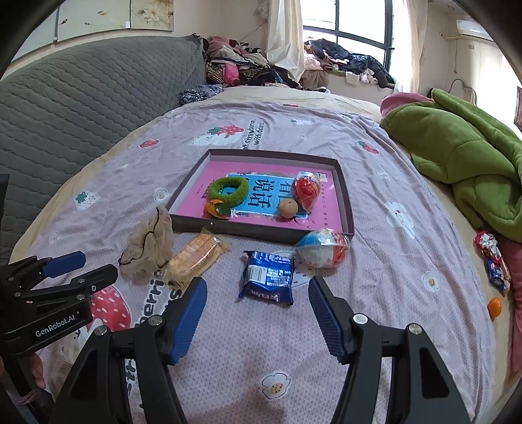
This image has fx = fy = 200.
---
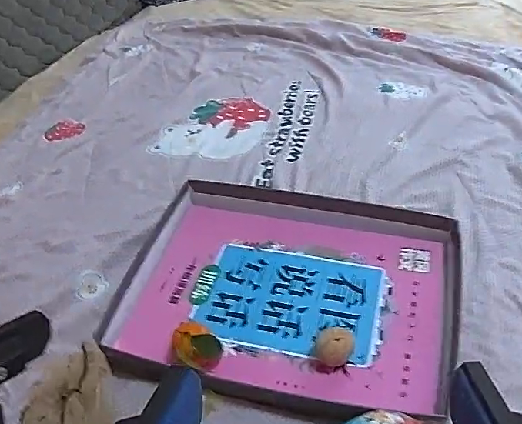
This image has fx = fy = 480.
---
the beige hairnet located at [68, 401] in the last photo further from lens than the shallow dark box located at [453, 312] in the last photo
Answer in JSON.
{"result": false}

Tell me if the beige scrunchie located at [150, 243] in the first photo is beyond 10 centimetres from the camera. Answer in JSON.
{"result": true}

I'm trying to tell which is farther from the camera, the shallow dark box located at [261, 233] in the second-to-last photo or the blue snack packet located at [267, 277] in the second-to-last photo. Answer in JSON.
{"result": "shallow dark box"}

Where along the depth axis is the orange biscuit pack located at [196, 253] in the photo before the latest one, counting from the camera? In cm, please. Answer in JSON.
{"result_cm": 24.6}

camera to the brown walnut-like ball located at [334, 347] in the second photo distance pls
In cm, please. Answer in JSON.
{"result_cm": 36.2}

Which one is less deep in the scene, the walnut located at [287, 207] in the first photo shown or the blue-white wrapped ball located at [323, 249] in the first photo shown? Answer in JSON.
{"result": "blue-white wrapped ball"}

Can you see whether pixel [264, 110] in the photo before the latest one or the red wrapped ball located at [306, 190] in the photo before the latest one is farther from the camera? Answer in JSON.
{"result": "pixel [264, 110] in the photo before the latest one"}

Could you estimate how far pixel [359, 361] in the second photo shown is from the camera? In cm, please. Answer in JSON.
{"result_cm": 37.4}

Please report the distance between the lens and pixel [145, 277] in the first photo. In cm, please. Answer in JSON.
{"result_cm": 24.7}

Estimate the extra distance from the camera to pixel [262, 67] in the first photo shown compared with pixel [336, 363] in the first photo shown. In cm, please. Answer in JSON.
{"result_cm": 132.9}

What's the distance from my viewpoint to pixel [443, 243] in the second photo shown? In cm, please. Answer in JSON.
{"result_cm": 46.1}

